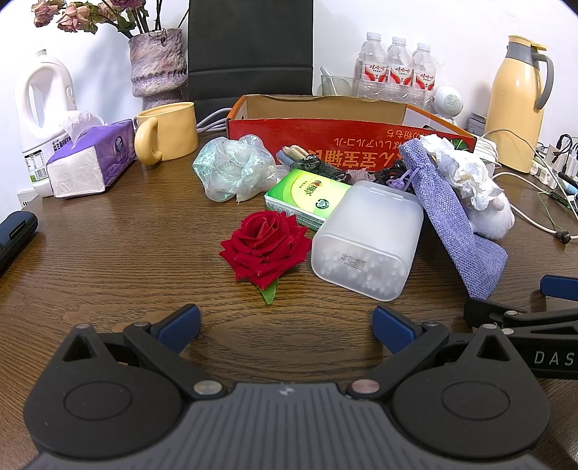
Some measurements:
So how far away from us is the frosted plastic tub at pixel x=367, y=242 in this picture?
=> Approx. 6.0 inches
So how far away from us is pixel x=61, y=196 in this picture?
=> Approx. 11.0 inches
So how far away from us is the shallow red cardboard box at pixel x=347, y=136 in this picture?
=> Approx. 10.9 inches
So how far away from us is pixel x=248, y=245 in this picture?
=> Approx. 6.7 inches
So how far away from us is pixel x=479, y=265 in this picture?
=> Approx. 6.4 inches
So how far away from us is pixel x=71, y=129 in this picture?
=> Approx. 9.6 inches
